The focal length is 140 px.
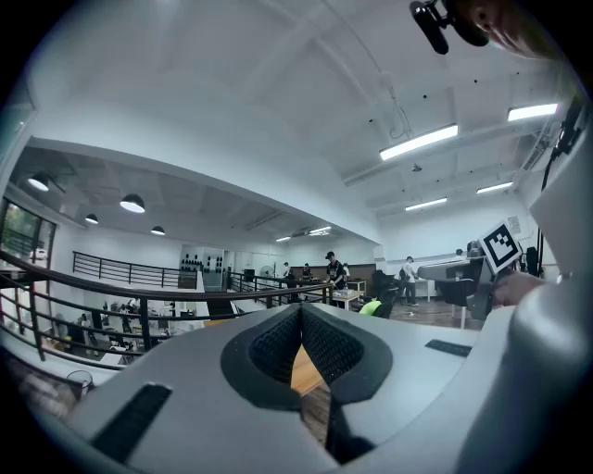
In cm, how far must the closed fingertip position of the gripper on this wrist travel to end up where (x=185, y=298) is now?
138.2

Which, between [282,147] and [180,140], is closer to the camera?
[180,140]

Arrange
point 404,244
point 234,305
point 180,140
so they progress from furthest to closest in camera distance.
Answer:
point 234,305, point 404,244, point 180,140

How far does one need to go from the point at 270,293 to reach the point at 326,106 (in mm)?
2864

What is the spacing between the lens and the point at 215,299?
114.3cm

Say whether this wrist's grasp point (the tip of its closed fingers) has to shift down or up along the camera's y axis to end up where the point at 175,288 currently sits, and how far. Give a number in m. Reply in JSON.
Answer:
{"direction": "down", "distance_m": 2.267}

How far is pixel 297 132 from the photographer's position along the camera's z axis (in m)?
2.27

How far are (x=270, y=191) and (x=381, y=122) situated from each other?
7.648ft

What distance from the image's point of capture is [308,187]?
7.581ft

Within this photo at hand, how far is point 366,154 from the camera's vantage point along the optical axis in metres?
2.62

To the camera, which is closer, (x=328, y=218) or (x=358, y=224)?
(x=328, y=218)

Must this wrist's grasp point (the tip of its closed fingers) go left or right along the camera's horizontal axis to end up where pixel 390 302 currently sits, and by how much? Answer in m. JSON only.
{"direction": "right", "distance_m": 0.978}

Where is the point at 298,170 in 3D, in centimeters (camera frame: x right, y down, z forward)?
(2.8, -109.3, 222.8)

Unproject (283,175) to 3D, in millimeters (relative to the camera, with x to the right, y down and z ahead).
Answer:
(-206, -885, 1953)

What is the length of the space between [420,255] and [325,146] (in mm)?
4668

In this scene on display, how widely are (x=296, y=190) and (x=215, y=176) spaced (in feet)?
3.83

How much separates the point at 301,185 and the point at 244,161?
98.5 cm

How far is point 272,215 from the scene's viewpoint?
5.53m

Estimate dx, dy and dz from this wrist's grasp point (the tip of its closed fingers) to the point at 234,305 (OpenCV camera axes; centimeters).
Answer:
(-266.1, 291.8, 522.4)

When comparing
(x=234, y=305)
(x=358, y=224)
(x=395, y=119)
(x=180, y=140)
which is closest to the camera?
(x=180, y=140)

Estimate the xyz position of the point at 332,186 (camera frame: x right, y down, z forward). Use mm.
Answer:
(771, -1084, 2940)

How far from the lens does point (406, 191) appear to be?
11.491ft

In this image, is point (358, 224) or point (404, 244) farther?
point (404, 244)

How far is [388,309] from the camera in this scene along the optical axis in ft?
4.30

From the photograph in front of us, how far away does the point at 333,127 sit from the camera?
210.9 cm

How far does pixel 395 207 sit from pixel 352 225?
2610 millimetres

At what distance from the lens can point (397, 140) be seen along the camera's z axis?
6.959 feet
